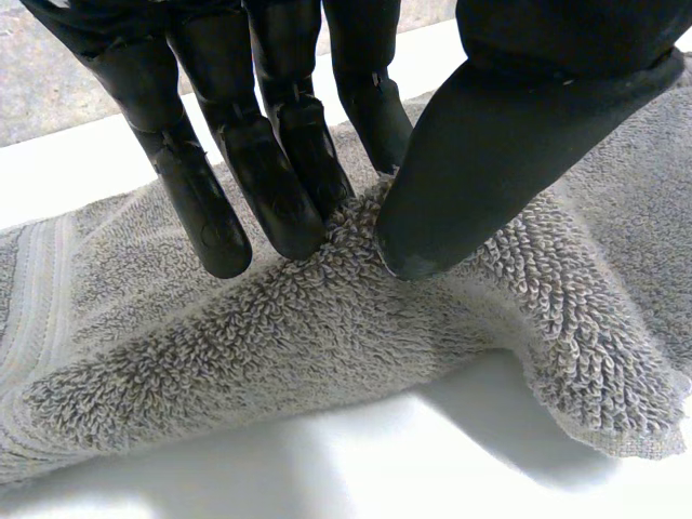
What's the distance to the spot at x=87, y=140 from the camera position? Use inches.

21.2 in from the camera.

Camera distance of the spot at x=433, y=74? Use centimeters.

Close to 57.4 cm.

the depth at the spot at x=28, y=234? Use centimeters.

It's roughly 27.9 cm from the lens.

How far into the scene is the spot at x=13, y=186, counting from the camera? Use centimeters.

Approximately 45.1 cm.

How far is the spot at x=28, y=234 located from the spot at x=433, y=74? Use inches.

Close to 19.7 in.

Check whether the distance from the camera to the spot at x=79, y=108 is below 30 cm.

no

